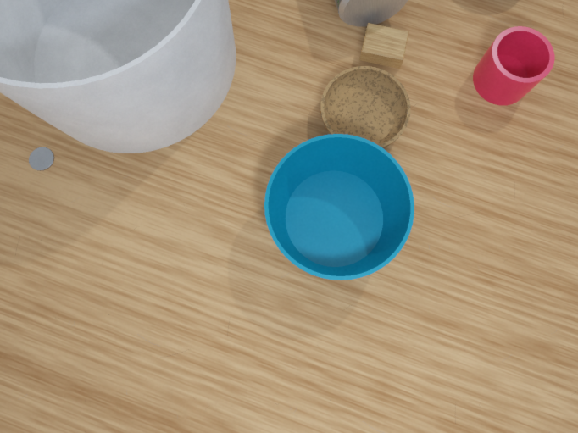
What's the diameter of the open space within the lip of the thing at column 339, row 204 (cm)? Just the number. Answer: 11.6
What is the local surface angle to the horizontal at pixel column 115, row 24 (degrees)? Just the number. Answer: 0
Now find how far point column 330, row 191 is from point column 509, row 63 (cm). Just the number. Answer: 22.8
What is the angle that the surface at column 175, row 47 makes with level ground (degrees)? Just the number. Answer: 89
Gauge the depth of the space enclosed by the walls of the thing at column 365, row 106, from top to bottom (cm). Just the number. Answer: 1.9
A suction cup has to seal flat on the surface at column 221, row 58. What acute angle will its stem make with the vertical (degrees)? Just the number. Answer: 88
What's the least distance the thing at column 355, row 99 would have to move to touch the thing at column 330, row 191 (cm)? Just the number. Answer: 1.1
